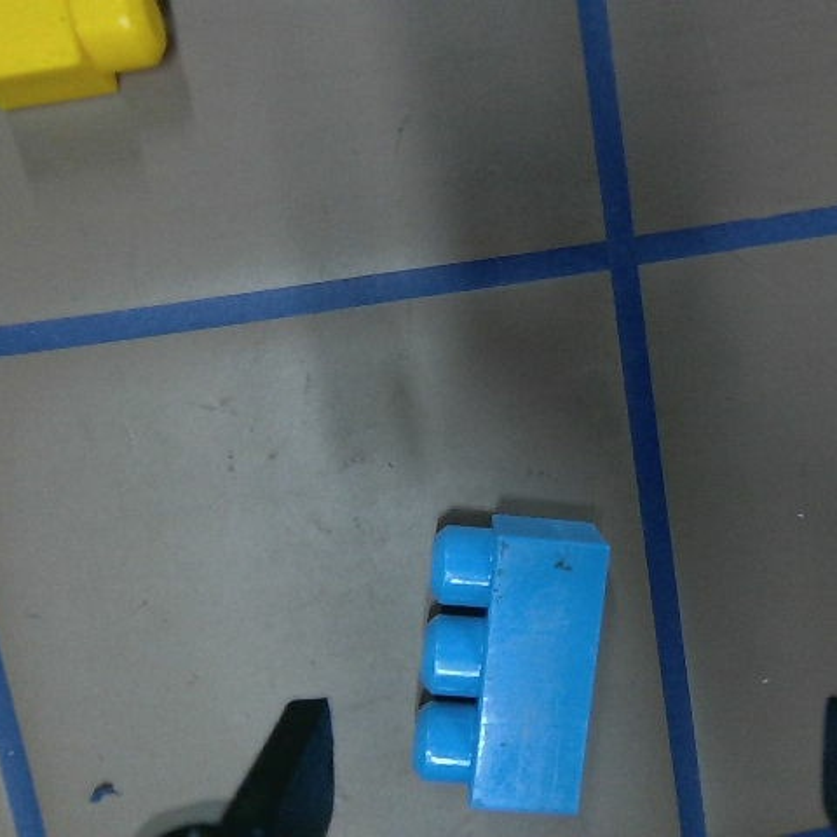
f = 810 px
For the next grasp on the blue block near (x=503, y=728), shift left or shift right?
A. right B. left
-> B. left
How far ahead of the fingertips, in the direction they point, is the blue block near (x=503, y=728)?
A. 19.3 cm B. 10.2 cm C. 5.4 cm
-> B. 10.2 cm
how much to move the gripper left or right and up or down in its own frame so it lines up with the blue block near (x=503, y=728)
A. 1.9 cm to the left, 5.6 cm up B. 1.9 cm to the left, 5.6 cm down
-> B. 1.9 cm to the left, 5.6 cm down
